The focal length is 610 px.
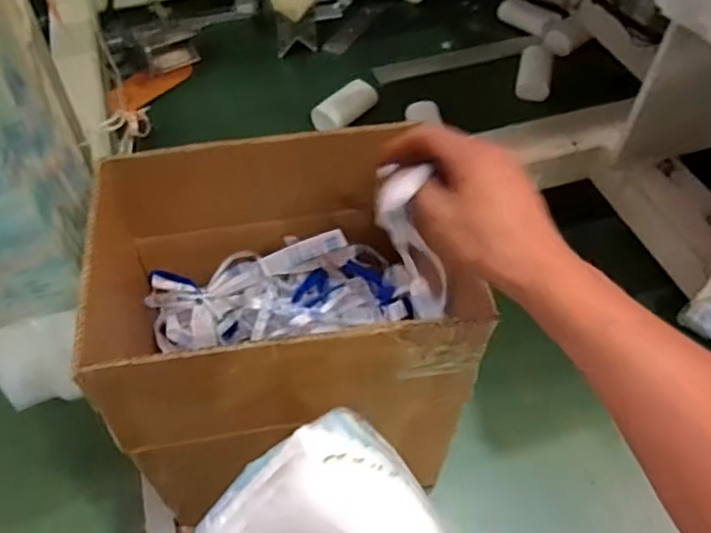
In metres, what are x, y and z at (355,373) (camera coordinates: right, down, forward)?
(-0.001, 0.091, 0.524)

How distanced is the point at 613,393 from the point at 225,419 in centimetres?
32.8

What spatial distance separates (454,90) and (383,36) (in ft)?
0.83

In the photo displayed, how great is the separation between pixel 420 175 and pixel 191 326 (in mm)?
381

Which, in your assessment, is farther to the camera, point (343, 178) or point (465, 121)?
point (465, 121)

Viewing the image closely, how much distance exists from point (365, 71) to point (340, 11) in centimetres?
19.8

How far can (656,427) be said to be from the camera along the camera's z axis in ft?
1.10

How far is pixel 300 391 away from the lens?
524mm

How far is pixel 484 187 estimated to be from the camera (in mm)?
392

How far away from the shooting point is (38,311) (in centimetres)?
58.2

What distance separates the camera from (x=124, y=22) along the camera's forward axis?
130.0cm

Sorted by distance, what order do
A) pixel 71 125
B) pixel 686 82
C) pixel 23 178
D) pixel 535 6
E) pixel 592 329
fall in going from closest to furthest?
pixel 592 329
pixel 23 178
pixel 71 125
pixel 686 82
pixel 535 6

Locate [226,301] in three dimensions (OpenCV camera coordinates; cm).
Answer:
(-15.4, 4.2, 72.3)

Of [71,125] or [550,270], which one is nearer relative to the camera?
[550,270]

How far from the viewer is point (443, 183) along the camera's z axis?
16.46 inches

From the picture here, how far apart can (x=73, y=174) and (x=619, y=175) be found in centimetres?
72.5

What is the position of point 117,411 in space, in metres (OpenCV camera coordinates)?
(-0.198, 0.121, 0.501)

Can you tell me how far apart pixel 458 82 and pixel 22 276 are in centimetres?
100.7

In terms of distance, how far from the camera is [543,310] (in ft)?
1.22

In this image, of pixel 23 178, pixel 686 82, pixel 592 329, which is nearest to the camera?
pixel 592 329

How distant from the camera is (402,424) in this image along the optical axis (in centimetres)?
60.9

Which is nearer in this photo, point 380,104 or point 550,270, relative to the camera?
point 550,270

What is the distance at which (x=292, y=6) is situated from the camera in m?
1.32
